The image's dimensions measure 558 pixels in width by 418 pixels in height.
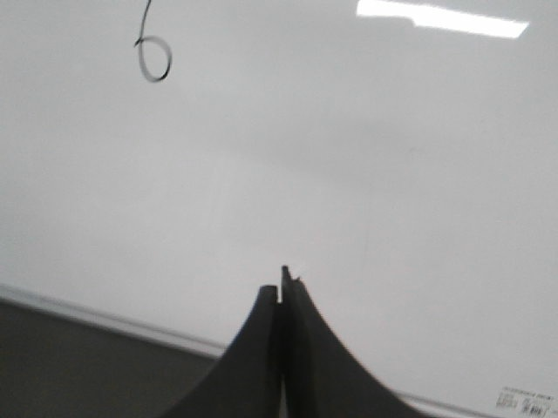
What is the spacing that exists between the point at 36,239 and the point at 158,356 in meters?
0.19

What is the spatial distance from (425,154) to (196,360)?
328 mm

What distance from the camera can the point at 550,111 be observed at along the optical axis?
329mm

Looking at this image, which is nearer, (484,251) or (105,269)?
(484,251)

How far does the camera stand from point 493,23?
0.32m

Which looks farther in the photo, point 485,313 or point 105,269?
point 105,269

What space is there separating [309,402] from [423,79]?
12.62 inches

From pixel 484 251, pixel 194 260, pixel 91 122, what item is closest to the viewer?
pixel 484 251

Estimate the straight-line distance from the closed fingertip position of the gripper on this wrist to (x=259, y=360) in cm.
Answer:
4.0

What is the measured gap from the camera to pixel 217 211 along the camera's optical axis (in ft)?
1.37

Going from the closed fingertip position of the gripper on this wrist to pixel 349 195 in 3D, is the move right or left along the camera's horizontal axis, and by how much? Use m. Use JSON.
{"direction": "right", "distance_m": 0.062}

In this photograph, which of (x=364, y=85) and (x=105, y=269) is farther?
(x=105, y=269)

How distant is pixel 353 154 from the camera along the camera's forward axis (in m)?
0.37

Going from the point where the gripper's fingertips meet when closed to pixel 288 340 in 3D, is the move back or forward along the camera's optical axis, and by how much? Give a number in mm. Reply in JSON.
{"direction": "back", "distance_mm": 30}

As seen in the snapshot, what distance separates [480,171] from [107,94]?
33.3 centimetres

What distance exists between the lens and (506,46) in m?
0.32

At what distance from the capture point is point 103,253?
0.47 metres

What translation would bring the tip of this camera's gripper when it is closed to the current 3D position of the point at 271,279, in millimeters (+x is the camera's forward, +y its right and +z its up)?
(315, -8, -50)

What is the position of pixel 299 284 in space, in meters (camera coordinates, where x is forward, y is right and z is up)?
(0.117, 0.006, -0.023)

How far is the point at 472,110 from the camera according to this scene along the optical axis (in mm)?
339

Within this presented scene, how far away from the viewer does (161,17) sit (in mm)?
363

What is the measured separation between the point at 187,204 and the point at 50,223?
164mm

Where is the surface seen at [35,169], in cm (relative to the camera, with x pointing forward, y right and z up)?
(44.3, -24.6, 3.0)

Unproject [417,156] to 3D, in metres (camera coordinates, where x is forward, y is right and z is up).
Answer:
(0.360, 0.118, 0.036)

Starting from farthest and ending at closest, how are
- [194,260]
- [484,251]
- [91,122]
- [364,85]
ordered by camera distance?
[194,260] > [91,122] > [484,251] > [364,85]

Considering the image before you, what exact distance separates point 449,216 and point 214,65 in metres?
0.24

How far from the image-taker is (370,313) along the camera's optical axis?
1.382 feet
